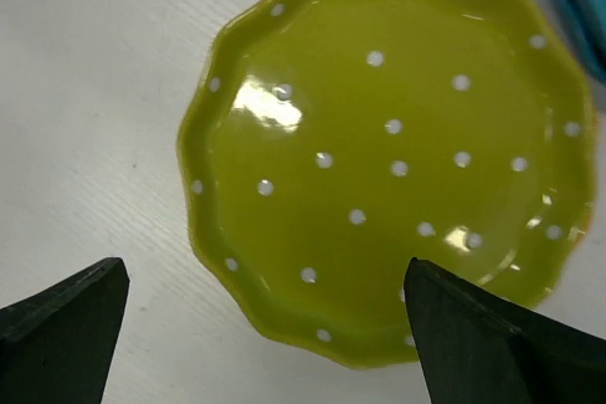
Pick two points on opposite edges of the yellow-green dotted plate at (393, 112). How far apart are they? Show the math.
True size ≈ 19.7 cm
Edges: (185, 185), (593, 128)
Apparent size = √((593 - 185)² + (185 - 128)²) = 412 px
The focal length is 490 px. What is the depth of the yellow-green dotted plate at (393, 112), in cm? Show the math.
Distance = focal length × true size / apparent size = 490 × 19.7 / 412 = 23.4 cm
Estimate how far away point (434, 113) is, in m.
0.241
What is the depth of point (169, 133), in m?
0.280
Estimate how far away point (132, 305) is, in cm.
28.9
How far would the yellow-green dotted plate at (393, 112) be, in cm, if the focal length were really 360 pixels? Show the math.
Distance = focal length × true size / apparent size = 360 × 19.7 / 412 = 17.2 cm
